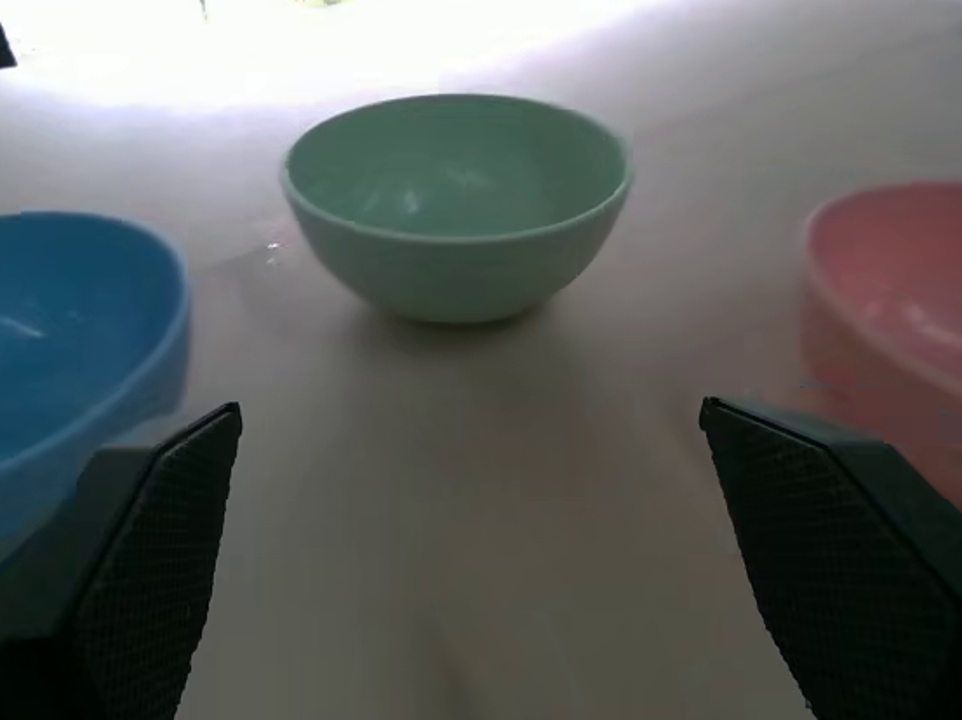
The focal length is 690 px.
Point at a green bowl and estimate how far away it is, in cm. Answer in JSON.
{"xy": [451, 207], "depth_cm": 29.5}
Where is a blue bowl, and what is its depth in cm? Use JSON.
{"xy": [21, 338], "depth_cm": 23.3}
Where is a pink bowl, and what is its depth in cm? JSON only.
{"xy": [884, 315], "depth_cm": 22.6}
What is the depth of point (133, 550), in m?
0.066
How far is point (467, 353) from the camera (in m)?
0.248
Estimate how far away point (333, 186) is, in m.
0.278
